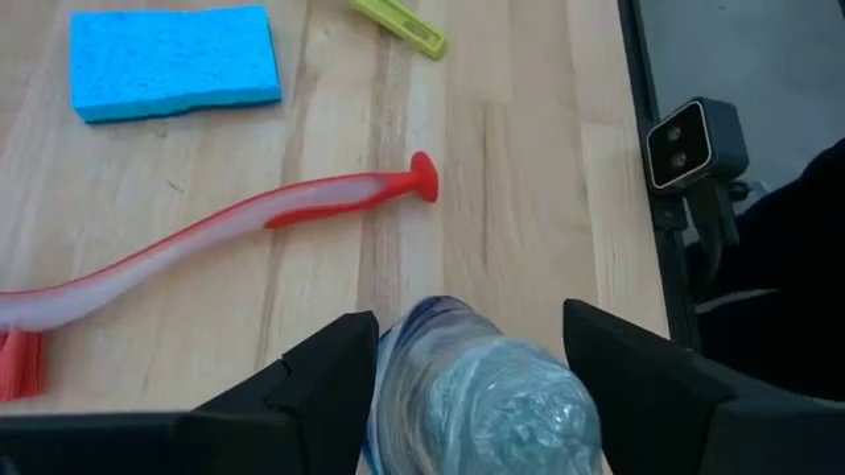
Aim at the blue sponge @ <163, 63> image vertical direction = Up.
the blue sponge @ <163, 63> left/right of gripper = Left.
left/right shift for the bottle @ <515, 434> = Right by 0.7 centimetres.
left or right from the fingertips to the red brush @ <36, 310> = Left.
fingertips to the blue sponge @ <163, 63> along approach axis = 15.3 centimetres.
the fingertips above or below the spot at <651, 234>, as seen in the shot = Below.
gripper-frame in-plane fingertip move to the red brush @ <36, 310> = Left by 17.5 centimetres, down by 3.3 centimetres.
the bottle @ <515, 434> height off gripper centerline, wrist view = Down by 0.5 centimetres.
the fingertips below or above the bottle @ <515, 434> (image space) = Above.
